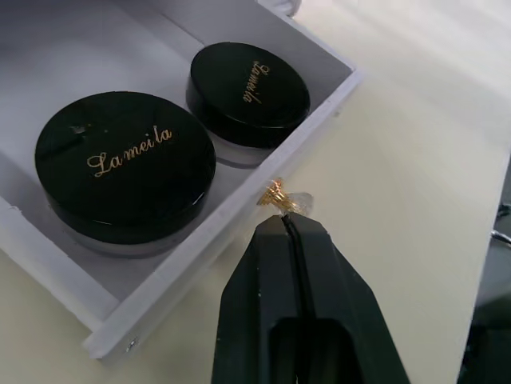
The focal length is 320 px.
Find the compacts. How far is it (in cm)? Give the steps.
Position in the image: (126, 164)
Opposite edges: (36, 168), (215, 168)
Span in pixels = 215 - 36 = 179 px
Real span ≈ 5.3 cm
Distance from the camera = focal length * real span / span in pixels = 320 * 5.3 / 179 = 9.5 cm
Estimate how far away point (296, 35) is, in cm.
14.7
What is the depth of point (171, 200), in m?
0.09
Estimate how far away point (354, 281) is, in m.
0.07
